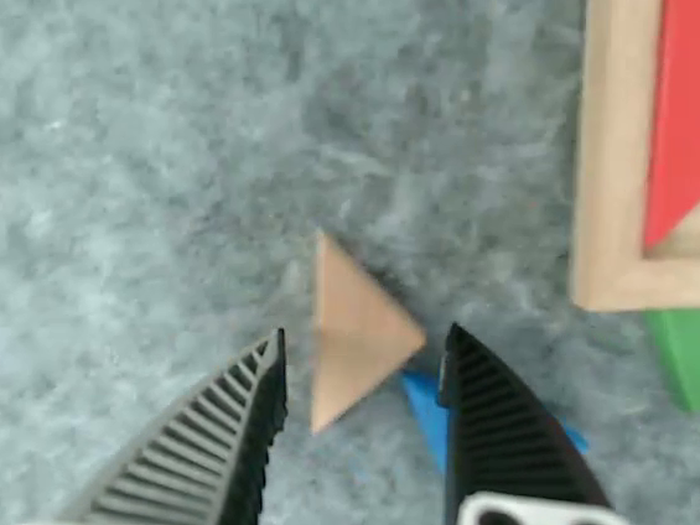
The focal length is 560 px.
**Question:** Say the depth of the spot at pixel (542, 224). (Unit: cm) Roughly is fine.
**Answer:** approx. 13 centimeters

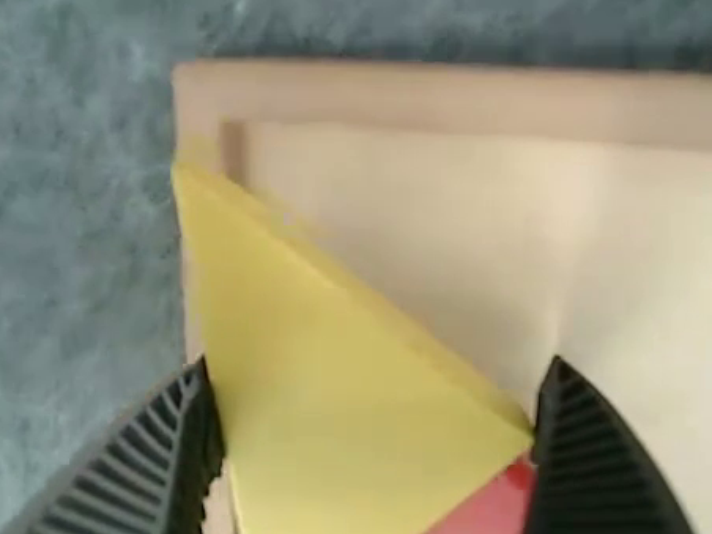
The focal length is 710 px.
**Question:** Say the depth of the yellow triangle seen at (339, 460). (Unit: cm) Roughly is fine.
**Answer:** approx. 12 centimeters

